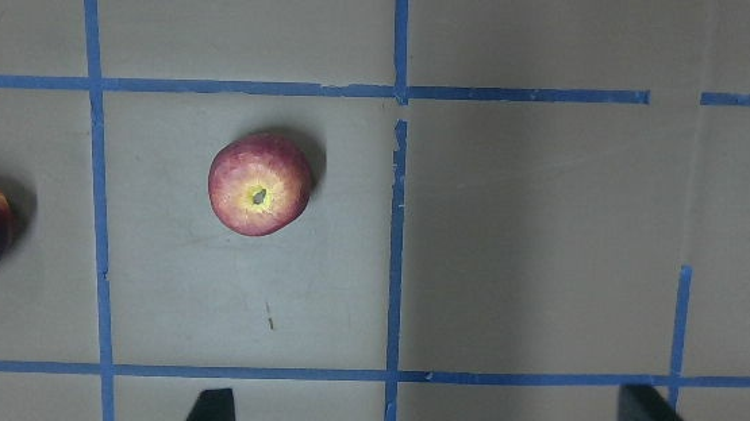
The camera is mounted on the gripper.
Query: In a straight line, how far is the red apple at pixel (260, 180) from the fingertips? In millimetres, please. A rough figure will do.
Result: 299
